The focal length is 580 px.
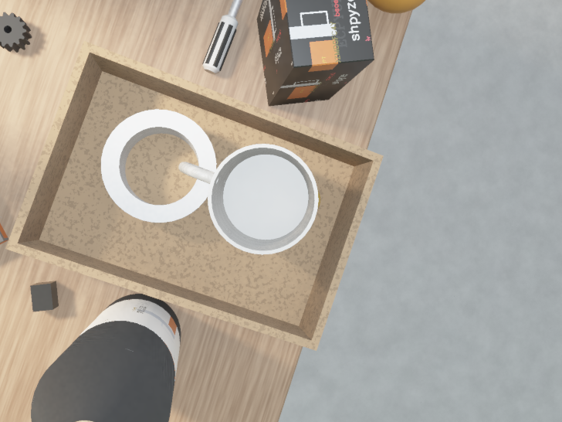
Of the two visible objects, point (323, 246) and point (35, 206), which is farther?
point (323, 246)

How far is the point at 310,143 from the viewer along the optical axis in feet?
1.96

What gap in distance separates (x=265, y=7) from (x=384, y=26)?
0.16m

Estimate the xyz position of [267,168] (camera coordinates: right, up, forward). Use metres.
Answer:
(-0.013, 0.043, 0.585)

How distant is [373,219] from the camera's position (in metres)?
1.57

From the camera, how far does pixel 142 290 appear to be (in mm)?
539

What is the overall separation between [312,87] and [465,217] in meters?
1.17

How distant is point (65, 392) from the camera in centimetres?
34.8

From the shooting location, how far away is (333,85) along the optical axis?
560 millimetres

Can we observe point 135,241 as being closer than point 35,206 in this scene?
No

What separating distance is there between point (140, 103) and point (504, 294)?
1319 millimetres

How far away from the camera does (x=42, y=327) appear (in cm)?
59.8

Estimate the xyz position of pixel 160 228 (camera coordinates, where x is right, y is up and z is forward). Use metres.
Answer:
(-0.126, -0.018, 0.612)

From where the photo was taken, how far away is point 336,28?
0.47 m

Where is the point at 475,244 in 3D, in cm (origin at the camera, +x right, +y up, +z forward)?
(54.0, -9.3, 161.3)

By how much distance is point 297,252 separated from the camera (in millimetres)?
632

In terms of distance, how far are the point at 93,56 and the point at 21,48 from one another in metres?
0.10

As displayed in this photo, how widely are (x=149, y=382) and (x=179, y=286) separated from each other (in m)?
0.24

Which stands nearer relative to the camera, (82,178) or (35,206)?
(35,206)

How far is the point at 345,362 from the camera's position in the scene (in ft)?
5.12

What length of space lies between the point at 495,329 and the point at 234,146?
1.25 metres
